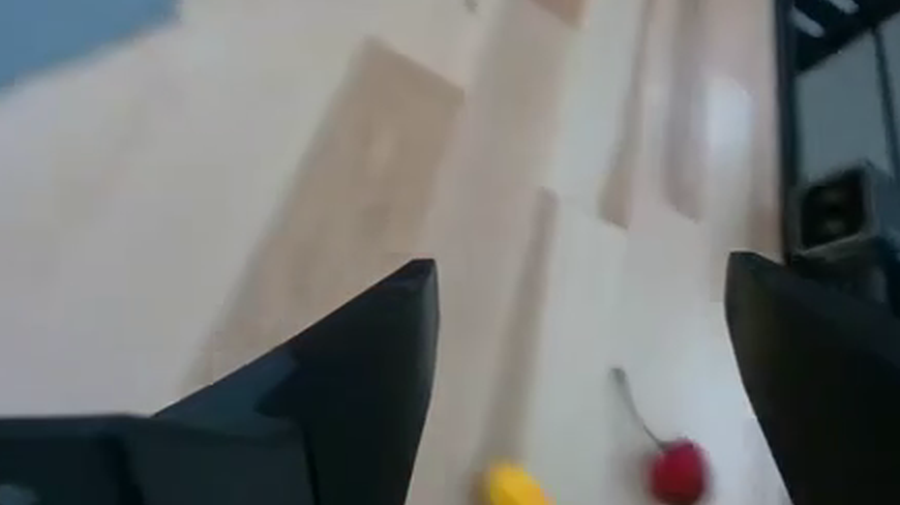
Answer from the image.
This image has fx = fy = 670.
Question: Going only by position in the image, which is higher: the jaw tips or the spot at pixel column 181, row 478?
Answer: the jaw tips

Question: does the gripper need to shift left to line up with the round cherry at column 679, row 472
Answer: no

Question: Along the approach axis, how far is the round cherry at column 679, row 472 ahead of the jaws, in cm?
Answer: 8.9

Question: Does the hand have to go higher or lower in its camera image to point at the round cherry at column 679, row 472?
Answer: down

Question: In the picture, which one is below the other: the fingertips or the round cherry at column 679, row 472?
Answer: the round cherry at column 679, row 472

